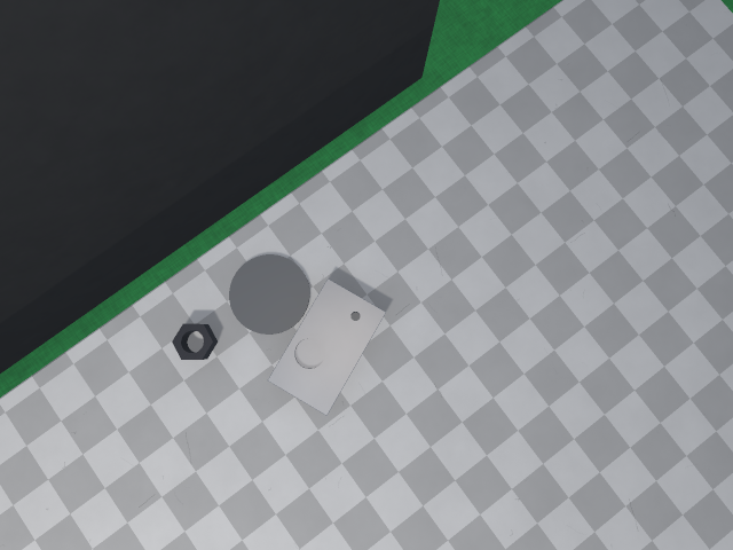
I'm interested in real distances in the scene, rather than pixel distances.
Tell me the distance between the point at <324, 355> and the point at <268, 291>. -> 9.7 centimeters
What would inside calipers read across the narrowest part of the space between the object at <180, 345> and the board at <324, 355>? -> 7.2 centimeters
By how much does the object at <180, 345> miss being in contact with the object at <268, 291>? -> 3.1 centimeters
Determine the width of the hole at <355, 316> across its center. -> 1.0 centimeters
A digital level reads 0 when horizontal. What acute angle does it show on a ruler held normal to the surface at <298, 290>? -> 90°
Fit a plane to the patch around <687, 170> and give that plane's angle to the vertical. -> 90°
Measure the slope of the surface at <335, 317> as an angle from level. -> 0°
